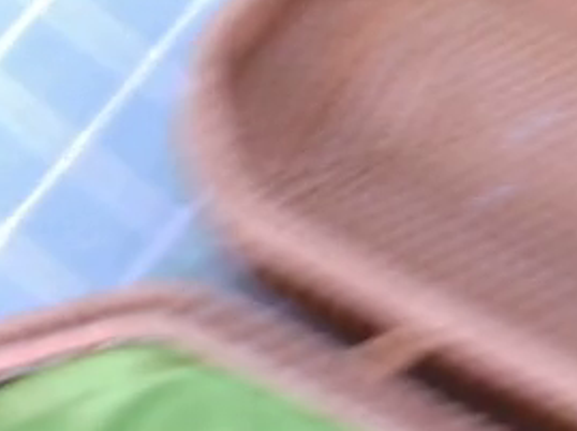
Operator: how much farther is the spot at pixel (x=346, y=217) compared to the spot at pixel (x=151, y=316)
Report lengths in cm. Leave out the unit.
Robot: 9.2
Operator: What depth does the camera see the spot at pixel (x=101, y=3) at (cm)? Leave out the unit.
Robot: 50.7
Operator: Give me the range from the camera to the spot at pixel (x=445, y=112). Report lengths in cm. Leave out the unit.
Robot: 48.2
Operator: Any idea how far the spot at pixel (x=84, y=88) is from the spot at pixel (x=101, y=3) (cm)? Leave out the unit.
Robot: 3.5
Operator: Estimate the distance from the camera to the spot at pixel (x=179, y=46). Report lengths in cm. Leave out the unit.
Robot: 50.1
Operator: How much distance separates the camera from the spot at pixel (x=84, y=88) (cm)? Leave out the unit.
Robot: 49.9
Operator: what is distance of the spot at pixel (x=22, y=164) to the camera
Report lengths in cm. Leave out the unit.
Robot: 49.3
